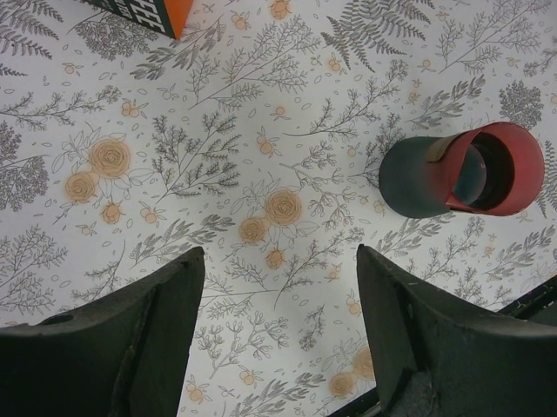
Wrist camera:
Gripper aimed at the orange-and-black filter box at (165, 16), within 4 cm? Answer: no
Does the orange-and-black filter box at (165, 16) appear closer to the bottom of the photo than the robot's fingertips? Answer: No.
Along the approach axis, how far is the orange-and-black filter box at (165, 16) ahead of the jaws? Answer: 245 mm more.
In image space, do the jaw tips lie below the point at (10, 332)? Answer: No.
